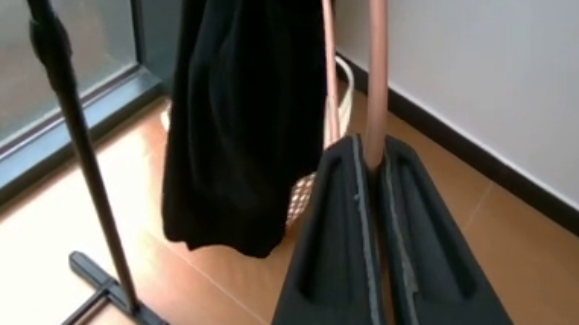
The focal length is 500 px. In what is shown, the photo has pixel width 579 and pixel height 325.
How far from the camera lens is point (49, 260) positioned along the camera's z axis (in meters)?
1.22

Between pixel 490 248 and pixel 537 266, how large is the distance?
0.488 feet

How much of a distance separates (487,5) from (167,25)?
0.85m

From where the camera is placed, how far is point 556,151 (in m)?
1.38

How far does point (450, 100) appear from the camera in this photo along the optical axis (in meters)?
1.54

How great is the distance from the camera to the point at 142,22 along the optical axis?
4.569 feet

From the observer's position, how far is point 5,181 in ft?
4.13

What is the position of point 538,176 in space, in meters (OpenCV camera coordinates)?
(0.777, 0.044, 1.470)

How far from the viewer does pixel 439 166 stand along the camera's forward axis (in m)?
1.60

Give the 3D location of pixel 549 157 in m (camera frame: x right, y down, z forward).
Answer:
(0.778, -0.018, 1.410)

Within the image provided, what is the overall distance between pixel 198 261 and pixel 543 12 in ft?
3.56

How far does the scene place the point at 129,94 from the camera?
1.49 meters

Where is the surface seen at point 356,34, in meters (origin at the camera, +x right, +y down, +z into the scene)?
(0.207, -0.397, 1.512)

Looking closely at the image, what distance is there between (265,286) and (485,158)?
32.44 inches

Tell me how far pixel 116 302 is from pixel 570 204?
131.4cm

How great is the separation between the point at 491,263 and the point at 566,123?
0.45 metres

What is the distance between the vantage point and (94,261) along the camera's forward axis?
122.8cm

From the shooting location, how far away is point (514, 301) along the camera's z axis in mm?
1311
